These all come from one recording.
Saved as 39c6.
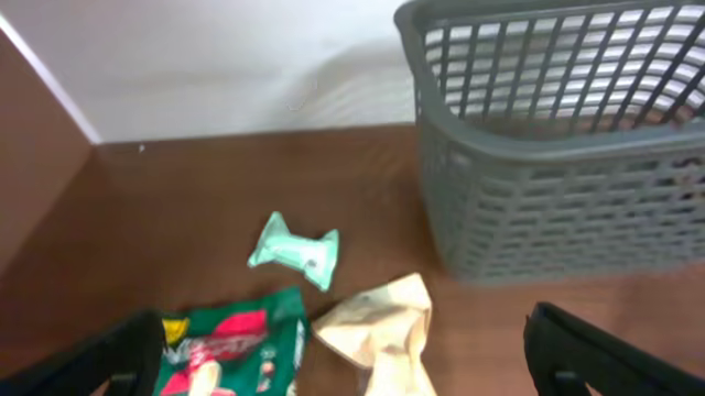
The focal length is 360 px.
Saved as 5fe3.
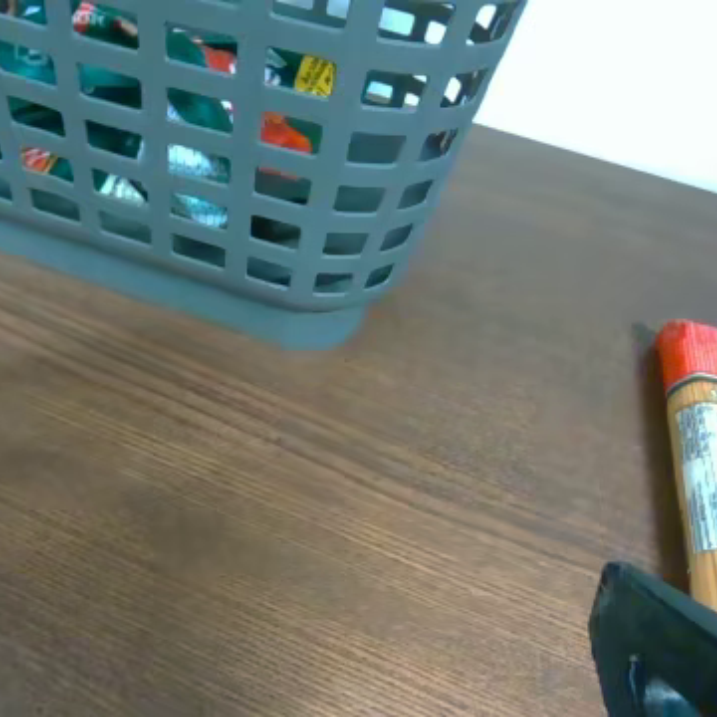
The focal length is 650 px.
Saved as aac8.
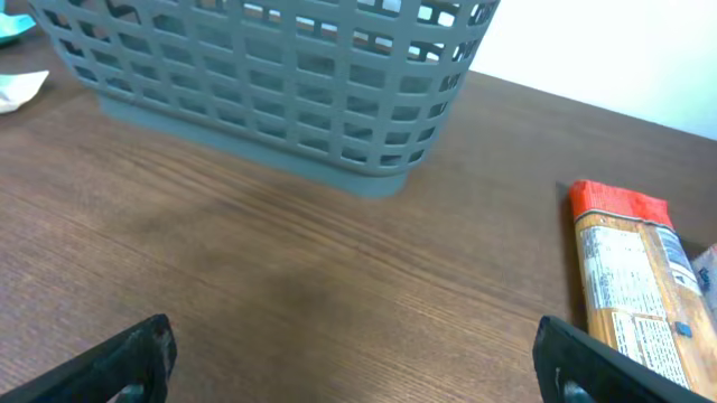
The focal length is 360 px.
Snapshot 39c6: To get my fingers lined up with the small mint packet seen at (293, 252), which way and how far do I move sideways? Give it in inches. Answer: 3.2 inches to the left
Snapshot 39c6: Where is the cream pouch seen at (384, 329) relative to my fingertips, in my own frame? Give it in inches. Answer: 1.3 inches to the right; 9.1 inches down; 8.7 inches forward
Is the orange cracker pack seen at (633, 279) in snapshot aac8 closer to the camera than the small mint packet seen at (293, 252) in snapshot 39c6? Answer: yes
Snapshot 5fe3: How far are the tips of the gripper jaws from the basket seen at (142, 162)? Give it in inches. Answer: approximately 8.6 inches
